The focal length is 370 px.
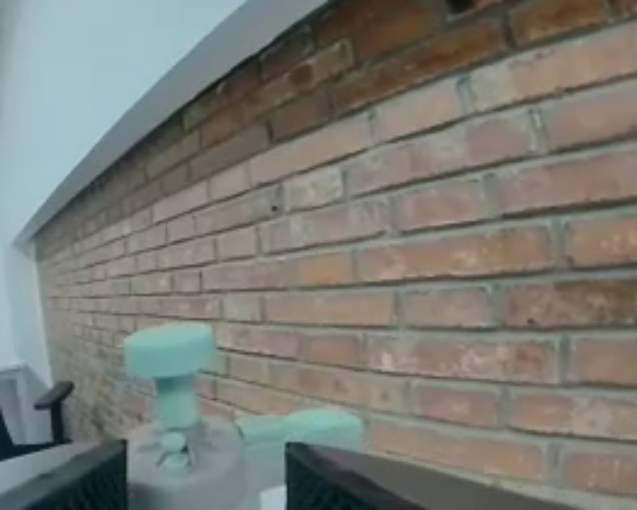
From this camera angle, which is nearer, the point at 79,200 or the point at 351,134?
the point at 351,134

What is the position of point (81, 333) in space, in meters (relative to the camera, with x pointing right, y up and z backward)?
(-0.958, -0.332, -1.275)

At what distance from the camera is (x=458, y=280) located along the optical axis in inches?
17.28

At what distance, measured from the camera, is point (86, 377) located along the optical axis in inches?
50.12

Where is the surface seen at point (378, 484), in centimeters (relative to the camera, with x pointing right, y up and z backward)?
(1.5, -4.7, -7.2)

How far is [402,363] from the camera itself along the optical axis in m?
0.484

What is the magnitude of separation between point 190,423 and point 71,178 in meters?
1.045

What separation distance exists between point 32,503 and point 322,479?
0.061m

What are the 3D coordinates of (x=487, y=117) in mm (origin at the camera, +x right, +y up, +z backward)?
(192, 149, -406)

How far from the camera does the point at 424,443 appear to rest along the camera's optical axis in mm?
465

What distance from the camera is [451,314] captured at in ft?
1.460

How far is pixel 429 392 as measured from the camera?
46.2 centimetres

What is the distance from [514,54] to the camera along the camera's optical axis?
14.92 inches

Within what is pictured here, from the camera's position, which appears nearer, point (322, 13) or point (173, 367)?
point (173, 367)

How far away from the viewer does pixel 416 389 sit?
47.2 cm

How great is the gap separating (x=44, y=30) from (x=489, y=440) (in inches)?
65.06

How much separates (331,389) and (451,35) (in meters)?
0.498

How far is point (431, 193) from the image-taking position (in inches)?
17.79

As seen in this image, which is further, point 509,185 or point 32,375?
point 32,375

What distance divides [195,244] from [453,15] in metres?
0.594

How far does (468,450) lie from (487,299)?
0.606 ft

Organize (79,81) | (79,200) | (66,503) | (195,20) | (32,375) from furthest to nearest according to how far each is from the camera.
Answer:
1. (32,375)
2. (79,200)
3. (79,81)
4. (195,20)
5. (66,503)

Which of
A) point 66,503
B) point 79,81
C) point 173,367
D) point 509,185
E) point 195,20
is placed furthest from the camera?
point 79,81
